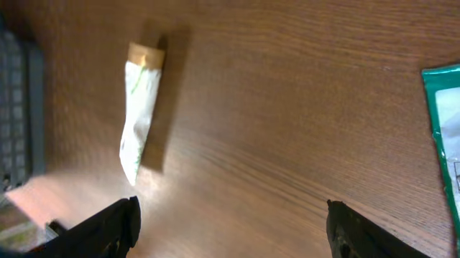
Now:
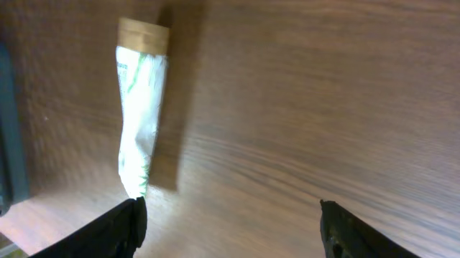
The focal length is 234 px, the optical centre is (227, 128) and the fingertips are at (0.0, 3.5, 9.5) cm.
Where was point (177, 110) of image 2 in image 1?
[166, 109]
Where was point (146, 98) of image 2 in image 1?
[143, 99]
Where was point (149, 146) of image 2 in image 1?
[143, 135]
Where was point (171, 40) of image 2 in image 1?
[165, 59]
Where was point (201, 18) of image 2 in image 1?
[187, 45]
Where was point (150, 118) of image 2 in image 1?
[146, 114]
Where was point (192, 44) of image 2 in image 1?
[180, 63]
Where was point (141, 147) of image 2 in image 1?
[137, 135]
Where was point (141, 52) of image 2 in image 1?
[143, 66]
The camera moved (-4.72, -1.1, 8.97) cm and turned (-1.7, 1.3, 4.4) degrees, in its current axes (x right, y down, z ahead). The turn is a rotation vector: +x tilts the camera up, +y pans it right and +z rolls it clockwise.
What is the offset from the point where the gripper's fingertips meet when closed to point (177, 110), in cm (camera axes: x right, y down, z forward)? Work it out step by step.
Same point in image 1: (166, 109)
Lens distortion: small
Corrected for the turn = (166, 109) rotated by (1.7, -1.3, -4.4) degrees = (159, 107)
Disparity in x = 159 - 177 = -18 px
Pixels from centre = 159 - 227 = -68 px
Depth = (focal length * move right - pixels from centre * move ahead) / disparity = (234 * (-4.72) - (-68) * 8.97) / (-18) = (-1104.48 - (-609.96)) / (-18) = -494.52 / (-18) = 27.5 cm
Right of the camera = (x - centre x) * depth / focal length = (177 - 227) * 27.5 / 234 = -5.9 cm
Down from the camera = (y - centre y) * depth / focal length = (110 - 128) * 27.5 / 234 = -2.1 cm
From the fingertips = (right, down, depth) - fingertips = (-5.9, -2.1, 27.5) - (0.0, 3.5, 9.5) = (-5.9, -5.6, 18.0) cm
If I closed now, would that point be between the fingertips? no
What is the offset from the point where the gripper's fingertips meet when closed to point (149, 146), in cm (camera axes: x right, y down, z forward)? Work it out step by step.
Same point in image 1: (143, 135)
Lens distortion: small
Corrected for the turn = (143, 135) rotated by (1.7, -1.3, -4.4) degrees = (138, 135)
Disparity in x = 138 - 149 = -11 px
Pixels from centre = 138 - 227 = -89 px
Depth = (focal length * move right - pixels from centre * move ahead) / disparity = (234 * (-4.72) - (-89) * 8.97) / (-11) = (-1104.48 - (-798.33)) / (-11) = -306.15 / (-11) = 27.8 cm
Right of the camera ~ -9.4 cm
Down from the camera ~ 2.2 cm
From the fingertips = (right, down, depth) - fingertips = (-9.4, 2.2, 27.8) - (0.0, 3.5, 9.5) = (-9.4, -1.3, 18.3) cm
If I closed now, would that point be between the fingertips? no
